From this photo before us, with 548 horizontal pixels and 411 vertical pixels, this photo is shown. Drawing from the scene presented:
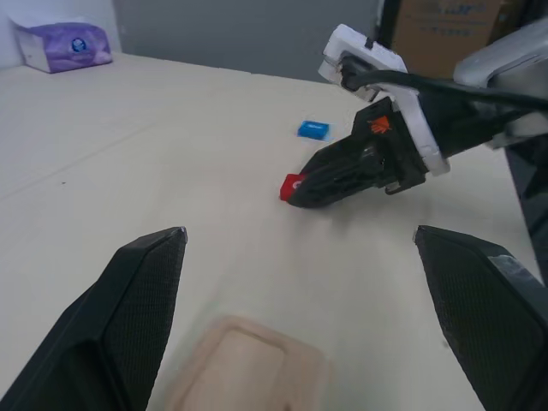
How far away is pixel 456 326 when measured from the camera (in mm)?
80

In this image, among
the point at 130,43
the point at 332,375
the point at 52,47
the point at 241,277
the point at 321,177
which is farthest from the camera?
the point at 130,43

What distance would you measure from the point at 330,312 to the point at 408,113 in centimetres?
12.7

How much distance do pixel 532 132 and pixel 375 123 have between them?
90 millimetres

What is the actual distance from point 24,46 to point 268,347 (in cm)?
76.7

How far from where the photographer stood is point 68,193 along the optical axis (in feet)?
0.936

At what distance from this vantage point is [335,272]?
21.8 cm

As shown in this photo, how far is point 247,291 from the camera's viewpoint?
0.204m

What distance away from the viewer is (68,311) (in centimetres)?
6.3

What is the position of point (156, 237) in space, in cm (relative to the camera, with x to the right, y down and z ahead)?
(-3.0, 0.8, 8.9)

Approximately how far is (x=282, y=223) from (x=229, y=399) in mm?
134

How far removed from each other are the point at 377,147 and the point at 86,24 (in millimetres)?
697

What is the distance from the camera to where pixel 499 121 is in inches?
7.90

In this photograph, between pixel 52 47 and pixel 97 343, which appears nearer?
pixel 97 343

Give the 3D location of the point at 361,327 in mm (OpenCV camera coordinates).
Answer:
(48, 65, 184)

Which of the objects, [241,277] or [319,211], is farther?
[319,211]

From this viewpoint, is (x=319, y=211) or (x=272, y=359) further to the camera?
(x=319, y=211)

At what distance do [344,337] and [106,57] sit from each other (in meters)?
0.755

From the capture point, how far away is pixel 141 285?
7.1 centimetres

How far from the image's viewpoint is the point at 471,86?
16.7cm

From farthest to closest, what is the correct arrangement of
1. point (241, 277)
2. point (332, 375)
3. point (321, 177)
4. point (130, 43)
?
point (130, 43) > point (321, 177) > point (241, 277) > point (332, 375)

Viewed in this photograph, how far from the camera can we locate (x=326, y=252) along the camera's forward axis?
0.763 ft

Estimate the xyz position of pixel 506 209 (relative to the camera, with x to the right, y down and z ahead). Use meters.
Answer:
(0.196, 0.002, 0.281)
